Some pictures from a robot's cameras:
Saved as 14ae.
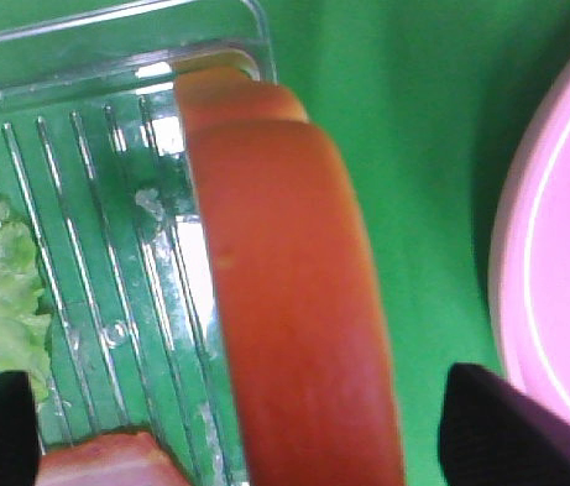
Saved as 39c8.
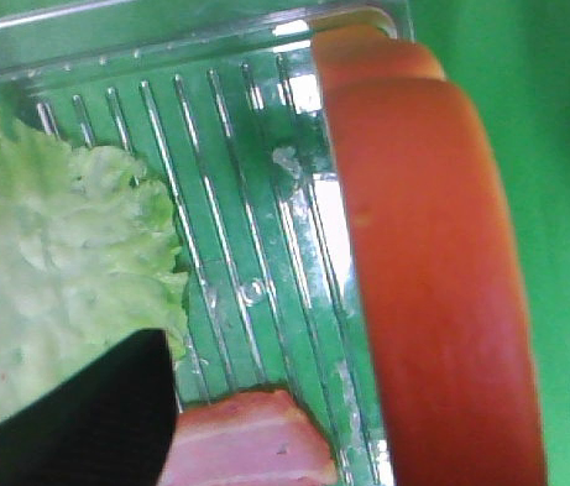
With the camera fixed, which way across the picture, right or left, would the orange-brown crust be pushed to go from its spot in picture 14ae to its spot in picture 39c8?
right
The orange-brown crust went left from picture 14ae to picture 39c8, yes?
no
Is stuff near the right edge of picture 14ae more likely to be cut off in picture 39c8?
yes
